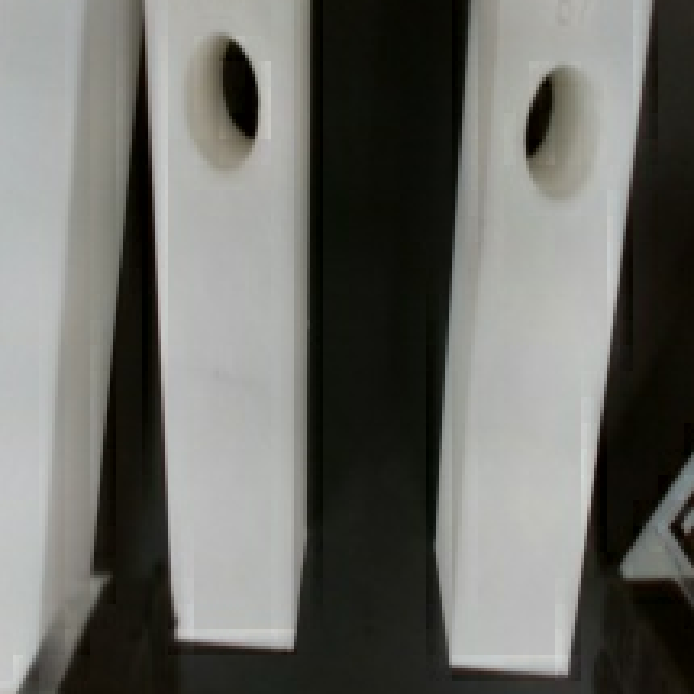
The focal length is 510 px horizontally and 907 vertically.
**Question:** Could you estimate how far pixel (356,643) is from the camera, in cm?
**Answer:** Approx. 16.7 centimetres.

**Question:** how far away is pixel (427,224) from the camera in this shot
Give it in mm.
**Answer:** Approx. 140 millimetres.

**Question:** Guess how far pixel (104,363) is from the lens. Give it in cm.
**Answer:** Approx. 14.9 centimetres.

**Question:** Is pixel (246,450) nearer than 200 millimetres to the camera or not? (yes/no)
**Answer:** Yes.

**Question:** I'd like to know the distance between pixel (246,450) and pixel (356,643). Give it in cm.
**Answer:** Approx. 6.8 centimetres.

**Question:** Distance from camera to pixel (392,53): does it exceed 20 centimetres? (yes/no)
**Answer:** No.

